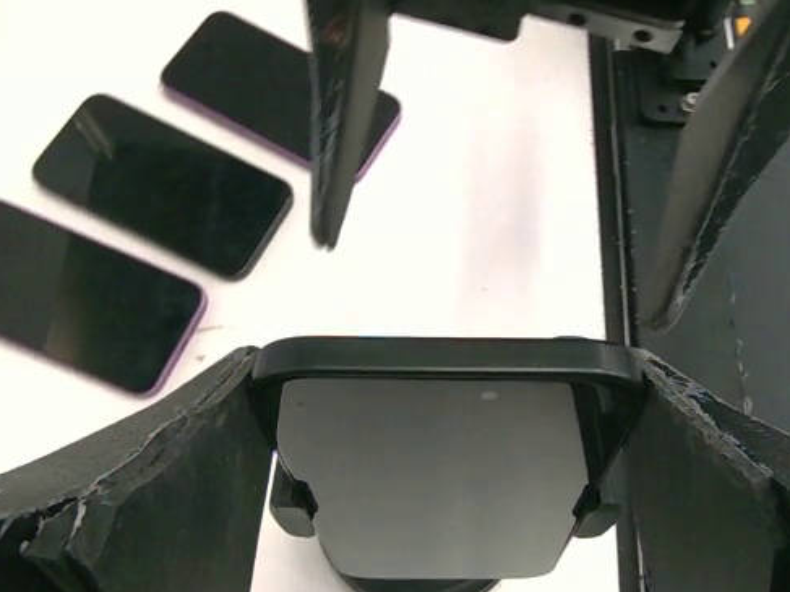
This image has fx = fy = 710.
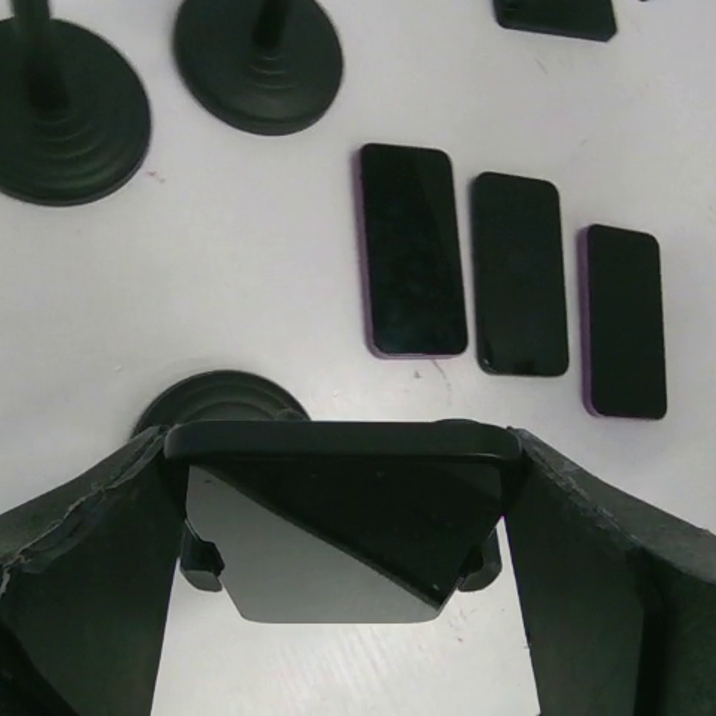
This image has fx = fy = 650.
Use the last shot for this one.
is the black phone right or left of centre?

Right

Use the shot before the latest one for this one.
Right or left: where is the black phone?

Left

